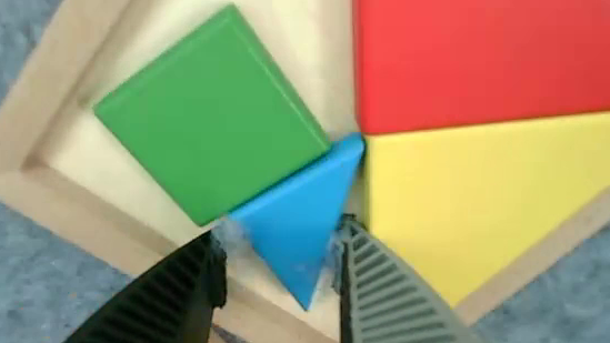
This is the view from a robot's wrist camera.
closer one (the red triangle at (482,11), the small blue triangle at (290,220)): The red triangle.
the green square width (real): 0.036 m.
